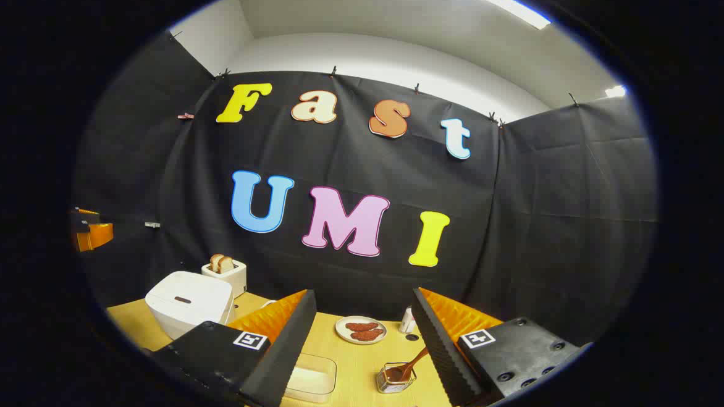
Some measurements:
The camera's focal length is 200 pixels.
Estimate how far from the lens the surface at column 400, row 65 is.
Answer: About 1014 mm.
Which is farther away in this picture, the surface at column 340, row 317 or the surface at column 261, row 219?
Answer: The surface at column 261, row 219.
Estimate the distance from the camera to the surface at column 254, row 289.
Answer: About 828 mm.
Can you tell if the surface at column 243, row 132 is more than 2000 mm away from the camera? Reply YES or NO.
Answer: NO.
